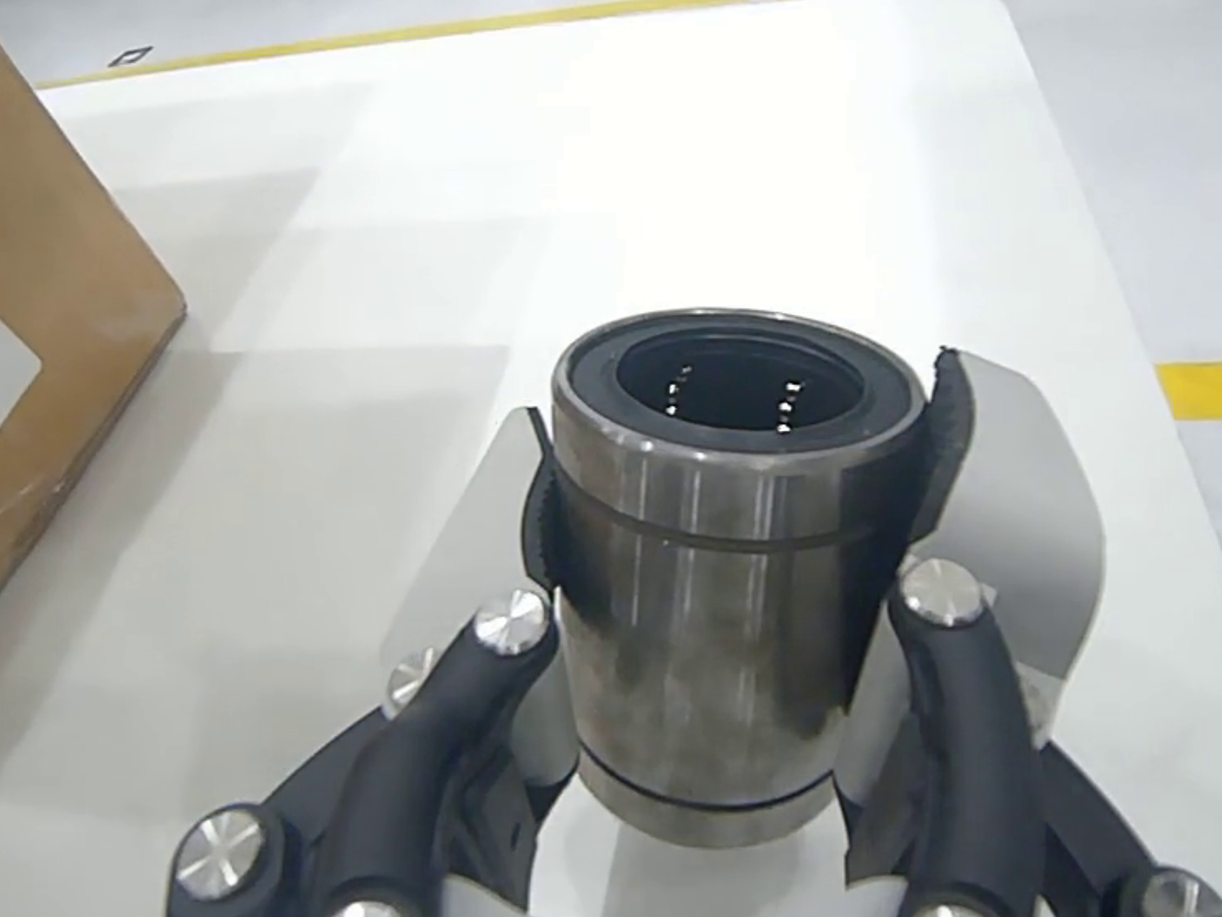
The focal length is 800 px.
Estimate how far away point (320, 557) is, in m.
0.22
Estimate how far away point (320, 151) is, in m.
0.38
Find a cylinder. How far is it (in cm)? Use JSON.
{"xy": [741, 460], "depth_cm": 9.0}
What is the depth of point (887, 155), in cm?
30.7
